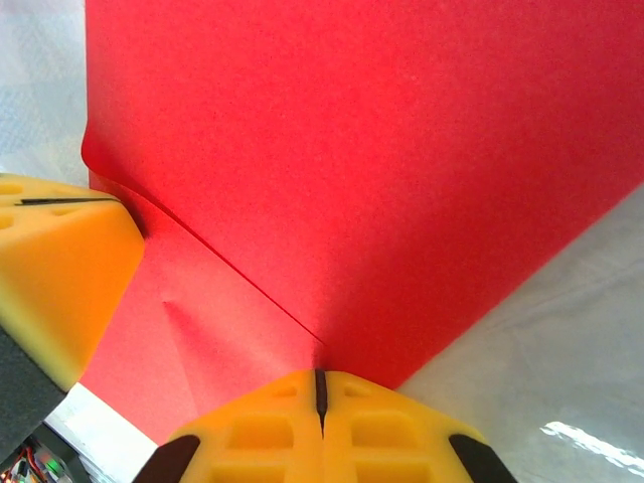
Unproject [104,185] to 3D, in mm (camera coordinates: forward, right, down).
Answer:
(104, -57, -15)

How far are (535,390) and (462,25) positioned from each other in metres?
0.056

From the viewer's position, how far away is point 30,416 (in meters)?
0.080

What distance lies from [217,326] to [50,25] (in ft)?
0.261

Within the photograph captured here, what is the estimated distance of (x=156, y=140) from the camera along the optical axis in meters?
0.085

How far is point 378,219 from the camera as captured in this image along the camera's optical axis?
65mm

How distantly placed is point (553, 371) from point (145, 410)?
0.537ft

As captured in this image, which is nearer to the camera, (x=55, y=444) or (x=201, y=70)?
(x=201, y=70)

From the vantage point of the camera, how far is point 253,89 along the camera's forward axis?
0.066 m

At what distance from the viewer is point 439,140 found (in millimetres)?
54

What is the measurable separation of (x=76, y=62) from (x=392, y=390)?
98 millimetres

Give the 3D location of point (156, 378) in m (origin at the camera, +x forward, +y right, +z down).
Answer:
(0.144, -0.059, 0.050)

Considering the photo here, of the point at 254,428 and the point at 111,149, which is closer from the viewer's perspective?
the point at 254,428

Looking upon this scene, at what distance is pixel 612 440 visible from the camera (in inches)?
2.41

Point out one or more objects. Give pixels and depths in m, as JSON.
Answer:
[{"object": "red sheet", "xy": [382, 171], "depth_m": 0.060}]

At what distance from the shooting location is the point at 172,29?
0.069 metres

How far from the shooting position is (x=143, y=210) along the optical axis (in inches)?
3.92

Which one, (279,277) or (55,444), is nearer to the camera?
(279,277)
